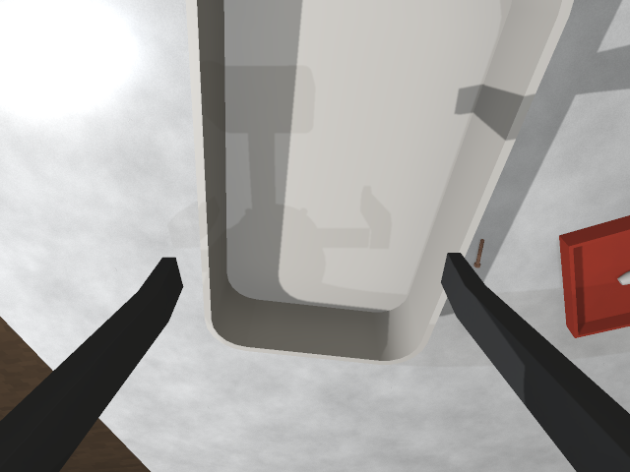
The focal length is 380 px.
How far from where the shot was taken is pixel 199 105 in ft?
0.624

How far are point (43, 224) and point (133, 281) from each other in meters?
0.080

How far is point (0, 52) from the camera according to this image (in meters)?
0.230

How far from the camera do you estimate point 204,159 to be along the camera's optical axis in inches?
8.15

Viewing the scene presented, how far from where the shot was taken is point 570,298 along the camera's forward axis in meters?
0.313

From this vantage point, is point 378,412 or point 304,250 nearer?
point 304,250

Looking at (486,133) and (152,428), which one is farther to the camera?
(152,428)

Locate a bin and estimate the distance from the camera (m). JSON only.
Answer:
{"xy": [350, 159], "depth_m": 0.259}

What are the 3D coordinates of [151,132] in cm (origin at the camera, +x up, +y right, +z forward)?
(6.9, -11.0, 25.6)

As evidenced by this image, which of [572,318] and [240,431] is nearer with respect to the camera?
[572,318]

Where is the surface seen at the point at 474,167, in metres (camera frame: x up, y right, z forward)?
(0.041, 0.095, 0.228)

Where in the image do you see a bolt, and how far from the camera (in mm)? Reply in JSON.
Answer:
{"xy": [479, 253], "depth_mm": 299}

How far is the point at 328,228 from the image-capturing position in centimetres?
29.1

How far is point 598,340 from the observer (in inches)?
14.03

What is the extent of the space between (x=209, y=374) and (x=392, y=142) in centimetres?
30.3

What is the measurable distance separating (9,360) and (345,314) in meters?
1.951

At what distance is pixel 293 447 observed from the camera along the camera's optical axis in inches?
19.00

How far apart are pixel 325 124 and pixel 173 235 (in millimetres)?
150

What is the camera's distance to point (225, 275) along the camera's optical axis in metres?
0.315
